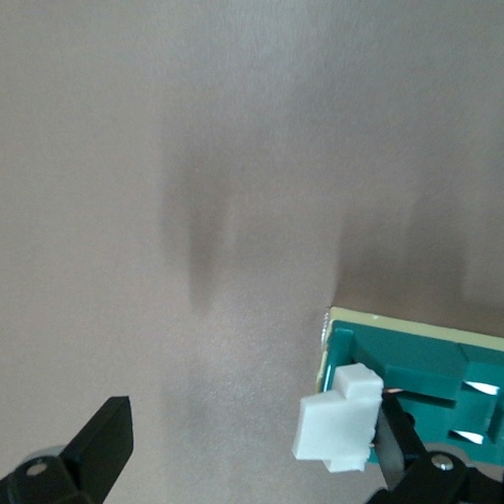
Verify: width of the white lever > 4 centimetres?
no
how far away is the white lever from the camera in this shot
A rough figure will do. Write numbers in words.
fourteen centimetres
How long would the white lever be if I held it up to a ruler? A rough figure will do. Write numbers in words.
four centimetres
